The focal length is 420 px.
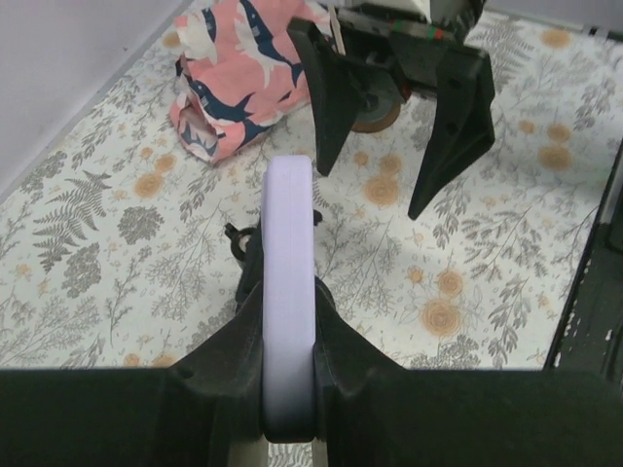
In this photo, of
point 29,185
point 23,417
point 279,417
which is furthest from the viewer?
point 29,185

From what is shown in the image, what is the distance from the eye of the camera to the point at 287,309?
9.4 centimetres

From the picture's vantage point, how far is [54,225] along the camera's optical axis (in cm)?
55.4

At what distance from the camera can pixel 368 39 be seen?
0.287m

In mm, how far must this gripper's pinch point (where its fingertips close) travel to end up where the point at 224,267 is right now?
370

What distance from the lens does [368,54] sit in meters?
0.299

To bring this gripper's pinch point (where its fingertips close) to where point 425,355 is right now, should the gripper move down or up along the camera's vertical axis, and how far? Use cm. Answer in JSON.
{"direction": "down", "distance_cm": 10.8}

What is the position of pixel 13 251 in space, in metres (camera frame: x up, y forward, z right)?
(-0.024, 0.541, -0.399)

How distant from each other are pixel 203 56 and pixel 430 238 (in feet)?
1.284

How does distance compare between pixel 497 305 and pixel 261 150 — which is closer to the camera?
pixel 497 305

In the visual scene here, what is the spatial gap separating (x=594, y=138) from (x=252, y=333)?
59.9cm

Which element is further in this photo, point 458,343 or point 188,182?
point 188,182

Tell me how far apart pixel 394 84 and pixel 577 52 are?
465mm

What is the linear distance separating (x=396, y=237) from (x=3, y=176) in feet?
1.842

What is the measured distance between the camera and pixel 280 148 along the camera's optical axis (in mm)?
577

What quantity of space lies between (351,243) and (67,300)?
0.357 meters

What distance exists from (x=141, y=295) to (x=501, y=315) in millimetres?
412

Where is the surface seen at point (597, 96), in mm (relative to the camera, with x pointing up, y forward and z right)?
(183, 570, 383)

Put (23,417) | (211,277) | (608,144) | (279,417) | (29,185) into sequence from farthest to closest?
1. (29,185)
2. (608,144)
3. (211,277)
4. (279,417)
5. (23,417)

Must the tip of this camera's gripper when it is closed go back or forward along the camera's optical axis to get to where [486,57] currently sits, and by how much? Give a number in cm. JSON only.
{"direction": "forward", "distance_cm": 7.5}

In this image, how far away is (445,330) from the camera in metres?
0.450

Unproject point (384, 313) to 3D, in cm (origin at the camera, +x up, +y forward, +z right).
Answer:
(-8.9, 46.4, 8.0)

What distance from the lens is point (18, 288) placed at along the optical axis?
0.516 m

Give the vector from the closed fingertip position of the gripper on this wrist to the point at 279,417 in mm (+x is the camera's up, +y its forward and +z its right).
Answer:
(-19, -60, 0)

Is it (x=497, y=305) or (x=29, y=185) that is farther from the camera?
(x=29, y=185)

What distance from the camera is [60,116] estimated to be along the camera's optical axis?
0.633m

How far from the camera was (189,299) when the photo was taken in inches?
19.29
